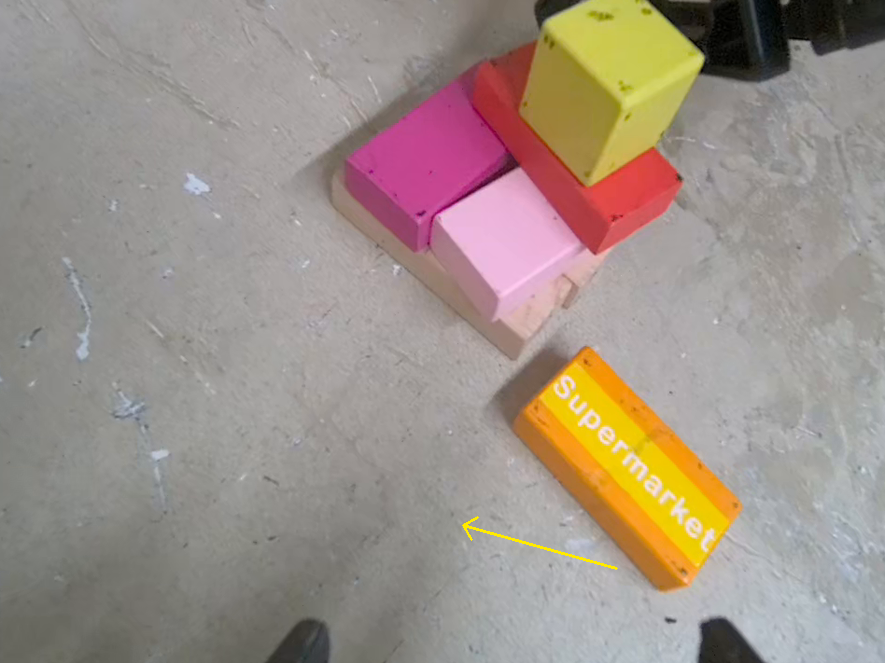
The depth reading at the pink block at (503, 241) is 170 mm.
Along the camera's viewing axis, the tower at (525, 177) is 180 mm out.
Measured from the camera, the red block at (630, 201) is 169 mm away.
